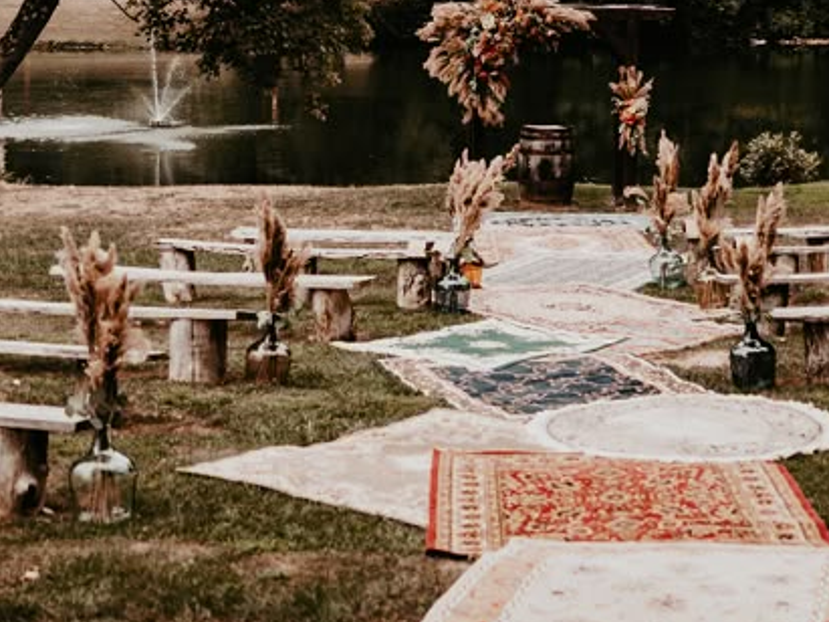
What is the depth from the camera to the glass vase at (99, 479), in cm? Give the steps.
Edges: (100, 443), (100, 526)
Real span across the line of sight: about 35.6 cm
Span in pixels = 526 - 443 = 83 px
Focal length: about 1750 px
Depth = focal length * real span / span in pixels = 1750 * 35.6 / 83 = 750.6 cm
